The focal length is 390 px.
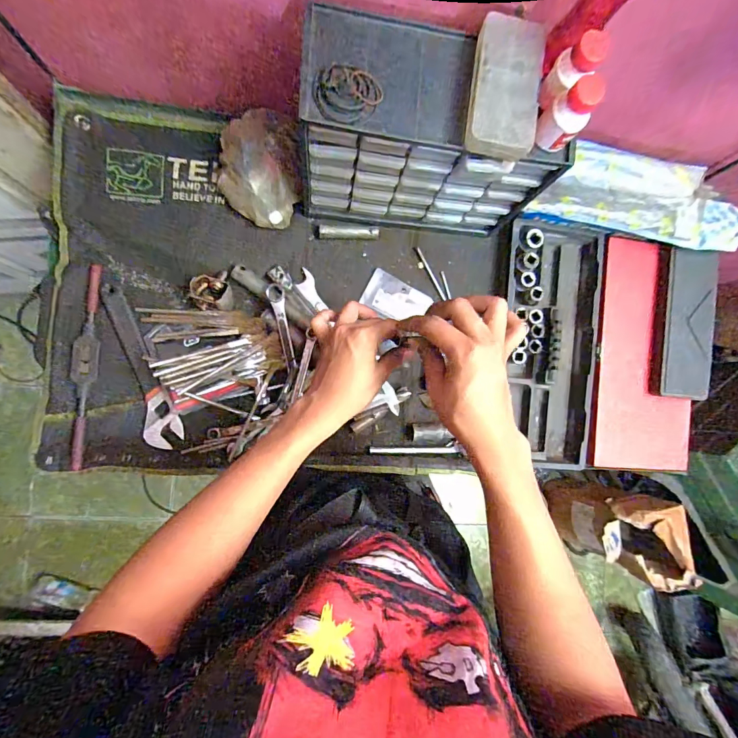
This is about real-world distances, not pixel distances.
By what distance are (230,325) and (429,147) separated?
13.01 inches

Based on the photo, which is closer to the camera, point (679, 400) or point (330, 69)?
point (330, 69)

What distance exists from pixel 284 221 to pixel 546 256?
0.417 meters

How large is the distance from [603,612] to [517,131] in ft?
5.488

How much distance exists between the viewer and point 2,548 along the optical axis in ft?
3.730

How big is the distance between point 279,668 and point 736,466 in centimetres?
119.9

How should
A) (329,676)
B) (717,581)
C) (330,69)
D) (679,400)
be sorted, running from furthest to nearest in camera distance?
(717,581)
(679,400)
(330,69)
(329,676)

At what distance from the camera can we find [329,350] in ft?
1.394

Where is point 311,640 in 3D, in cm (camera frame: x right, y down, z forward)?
(-3.6, 17.3, 24.1)

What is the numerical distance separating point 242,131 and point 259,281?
184 mm

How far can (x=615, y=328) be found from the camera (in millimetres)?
660

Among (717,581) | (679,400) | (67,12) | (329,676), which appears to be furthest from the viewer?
(717,581)

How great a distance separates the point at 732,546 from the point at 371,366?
4.029 ft

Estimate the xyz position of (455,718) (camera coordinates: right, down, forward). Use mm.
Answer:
(48, 191, 204)

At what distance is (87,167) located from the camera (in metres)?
0.551

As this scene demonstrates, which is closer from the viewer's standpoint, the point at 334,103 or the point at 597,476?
the point at 334,103

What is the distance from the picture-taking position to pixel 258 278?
1.858 feet

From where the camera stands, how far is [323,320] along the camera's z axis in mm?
457

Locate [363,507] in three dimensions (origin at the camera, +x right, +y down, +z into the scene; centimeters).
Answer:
(-0.6, 14.9, 41.4)

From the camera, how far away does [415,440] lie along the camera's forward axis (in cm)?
59.9

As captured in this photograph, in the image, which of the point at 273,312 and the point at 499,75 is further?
the point at 273,312

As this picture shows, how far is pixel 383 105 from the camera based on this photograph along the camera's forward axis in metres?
0.416

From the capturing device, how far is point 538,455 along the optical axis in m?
0.629
